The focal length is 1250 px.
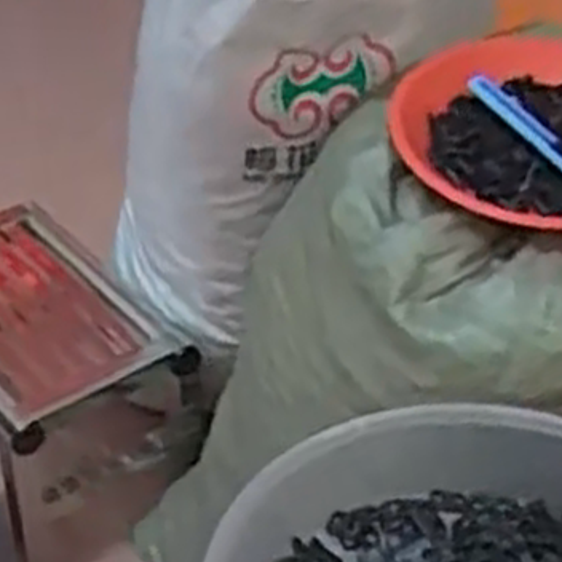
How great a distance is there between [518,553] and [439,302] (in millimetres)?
264

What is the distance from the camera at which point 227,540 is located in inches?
19.44

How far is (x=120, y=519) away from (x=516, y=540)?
70.6 centimetres

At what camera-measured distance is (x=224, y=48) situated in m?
0.880

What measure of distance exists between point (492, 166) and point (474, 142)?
0.92 inches

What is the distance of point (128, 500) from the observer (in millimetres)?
1191

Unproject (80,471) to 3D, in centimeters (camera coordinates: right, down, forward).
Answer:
(-19.4, 18.4, 118.8)

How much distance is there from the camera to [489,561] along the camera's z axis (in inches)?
20.61

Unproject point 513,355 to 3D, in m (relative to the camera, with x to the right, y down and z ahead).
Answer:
(0.136, 0.044, 0.738)

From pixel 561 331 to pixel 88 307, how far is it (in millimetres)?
644

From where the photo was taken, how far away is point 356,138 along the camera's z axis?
86.9cm

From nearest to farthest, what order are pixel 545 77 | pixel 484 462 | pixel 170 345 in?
1. pixel 484 462
2. pixel 545 77
3. pixel 170 345

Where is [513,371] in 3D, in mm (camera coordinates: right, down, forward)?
(136, 53, 739)

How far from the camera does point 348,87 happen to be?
3.076 feet

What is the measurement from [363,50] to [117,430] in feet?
1.568

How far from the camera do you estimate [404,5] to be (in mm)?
900

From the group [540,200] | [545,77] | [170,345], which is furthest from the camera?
[170,345]

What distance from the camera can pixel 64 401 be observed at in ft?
3.518

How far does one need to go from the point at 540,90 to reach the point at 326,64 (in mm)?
153

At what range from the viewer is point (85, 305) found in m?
1.273

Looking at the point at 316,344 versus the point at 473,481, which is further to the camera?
the point at 316,344

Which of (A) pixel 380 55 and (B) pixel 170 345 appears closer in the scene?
(A) pixel 380 55

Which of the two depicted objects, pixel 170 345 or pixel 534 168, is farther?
pixel 170 345
